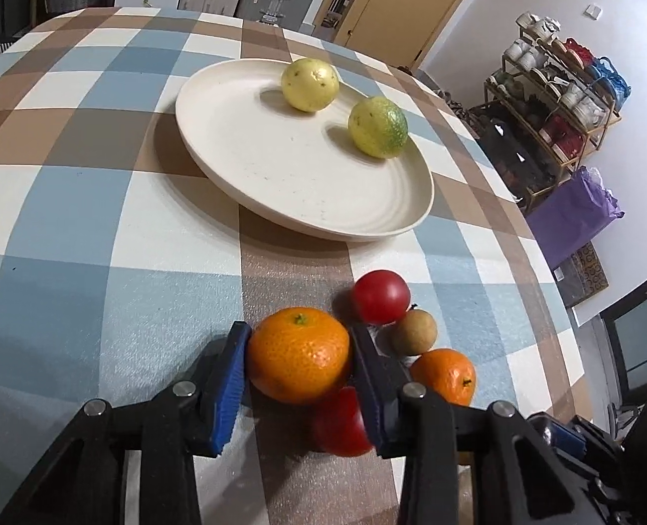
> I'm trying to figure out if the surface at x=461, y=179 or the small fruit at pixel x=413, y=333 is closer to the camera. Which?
The small fruit at pixel x=413, y=333.
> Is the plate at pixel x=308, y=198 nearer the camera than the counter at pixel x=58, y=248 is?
Nope.
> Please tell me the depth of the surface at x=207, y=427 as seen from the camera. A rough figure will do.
About 7 cm.
